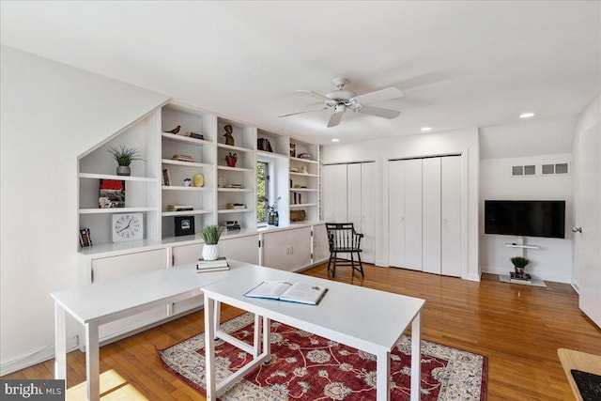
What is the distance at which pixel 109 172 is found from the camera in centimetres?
284

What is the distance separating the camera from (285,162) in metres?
4.90

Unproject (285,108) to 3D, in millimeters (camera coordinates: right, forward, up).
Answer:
(-185, 3357, 1101)

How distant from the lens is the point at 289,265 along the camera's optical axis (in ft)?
14.9

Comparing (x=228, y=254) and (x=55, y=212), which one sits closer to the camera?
(x=55, y=212)

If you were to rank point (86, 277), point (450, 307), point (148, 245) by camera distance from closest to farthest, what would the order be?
point (86, 277) → point (148, 245) → point (450, 307)

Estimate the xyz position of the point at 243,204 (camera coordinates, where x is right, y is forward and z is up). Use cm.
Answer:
(-87, 430, -6)

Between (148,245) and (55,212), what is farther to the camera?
(148,245)

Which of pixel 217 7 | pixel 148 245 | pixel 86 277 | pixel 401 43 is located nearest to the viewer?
pixel 217 7

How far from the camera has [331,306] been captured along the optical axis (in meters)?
1.49

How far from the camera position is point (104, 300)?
1542mm

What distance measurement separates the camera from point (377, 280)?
4316 millimetres

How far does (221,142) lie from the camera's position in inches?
157

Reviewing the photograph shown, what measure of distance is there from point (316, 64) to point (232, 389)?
246cm

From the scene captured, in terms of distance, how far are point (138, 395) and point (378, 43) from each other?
2857 millimetres

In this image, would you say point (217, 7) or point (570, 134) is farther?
point (570, 134)

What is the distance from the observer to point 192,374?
2041mm

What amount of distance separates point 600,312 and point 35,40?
17.2 feet

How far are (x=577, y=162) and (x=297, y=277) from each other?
393 centimetres

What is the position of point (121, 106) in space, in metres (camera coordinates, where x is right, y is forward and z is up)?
(-1.67, 2.62, 0.88)

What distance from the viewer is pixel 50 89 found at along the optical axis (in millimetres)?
2242

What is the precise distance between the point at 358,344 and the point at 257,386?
115 cm

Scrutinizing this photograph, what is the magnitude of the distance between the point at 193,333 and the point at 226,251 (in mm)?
1020
